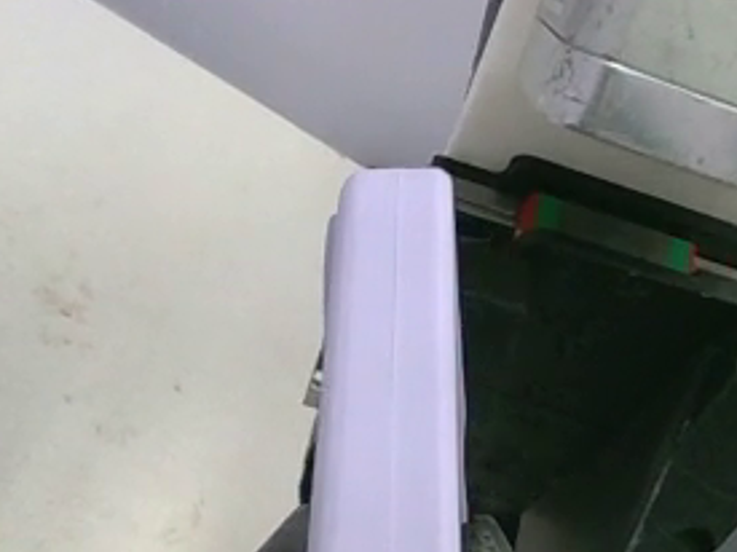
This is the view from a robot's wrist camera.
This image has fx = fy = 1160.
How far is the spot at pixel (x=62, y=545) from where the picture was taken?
Approximately 50.8 centimeters

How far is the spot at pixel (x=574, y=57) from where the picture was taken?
Approximately 14.8 centimeters

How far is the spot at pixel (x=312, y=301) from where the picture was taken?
Approximately 70.1 centimeters

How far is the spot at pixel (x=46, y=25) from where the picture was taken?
Approximately 73.9 centimeters

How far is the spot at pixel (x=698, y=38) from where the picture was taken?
Approximately 13.8 centimeters

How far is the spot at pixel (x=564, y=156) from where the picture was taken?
Approximately 19.1 centimeters

